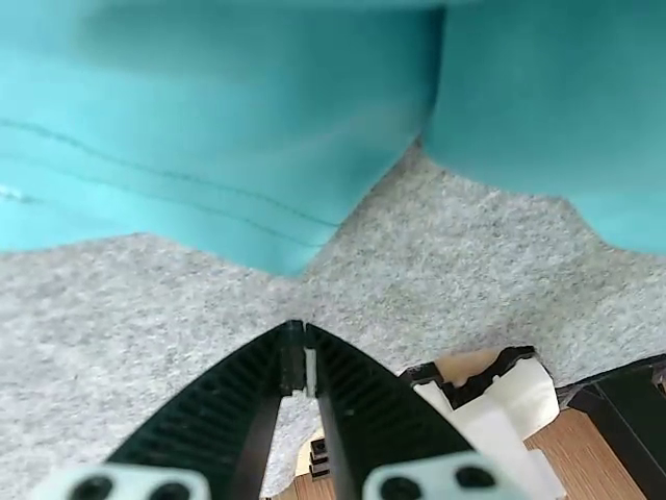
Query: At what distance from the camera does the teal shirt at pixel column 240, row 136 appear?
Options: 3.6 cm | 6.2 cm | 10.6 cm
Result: 10.6 cm
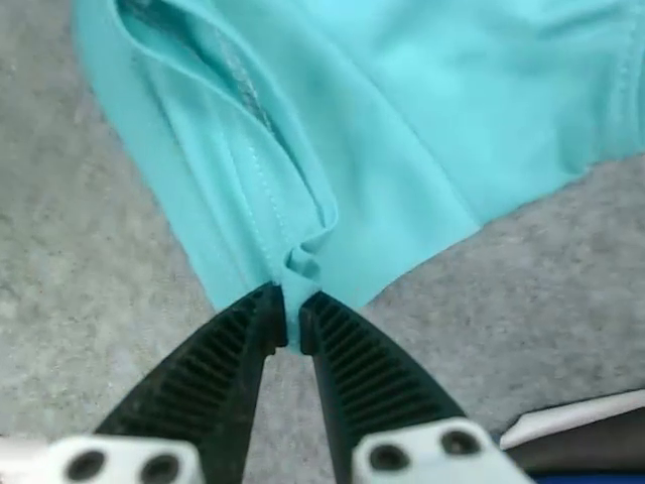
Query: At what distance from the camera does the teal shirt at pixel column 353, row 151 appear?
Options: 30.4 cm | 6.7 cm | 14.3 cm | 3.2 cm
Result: 14.3 cm
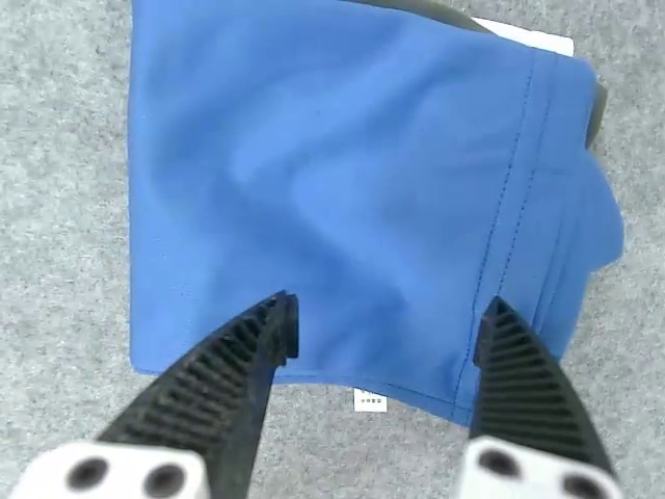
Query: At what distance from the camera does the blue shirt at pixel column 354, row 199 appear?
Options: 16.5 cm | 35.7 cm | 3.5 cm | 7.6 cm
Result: 16.5 cm
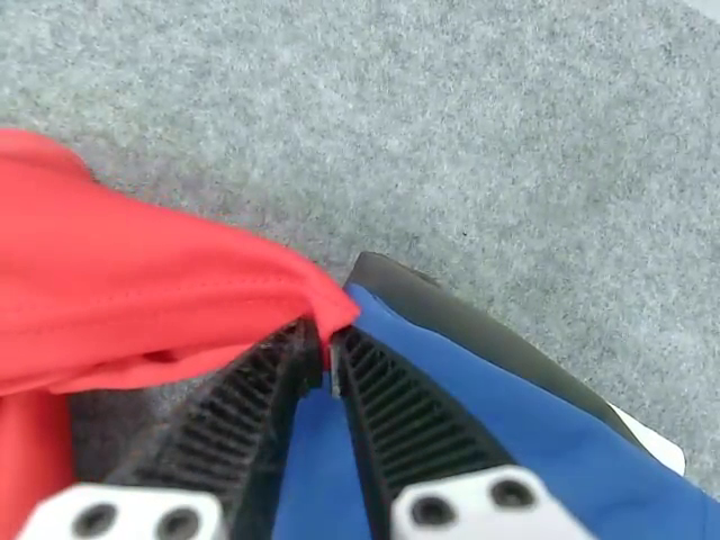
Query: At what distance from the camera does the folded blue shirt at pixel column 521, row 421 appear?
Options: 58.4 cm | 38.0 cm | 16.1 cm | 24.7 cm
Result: 16.1 cm
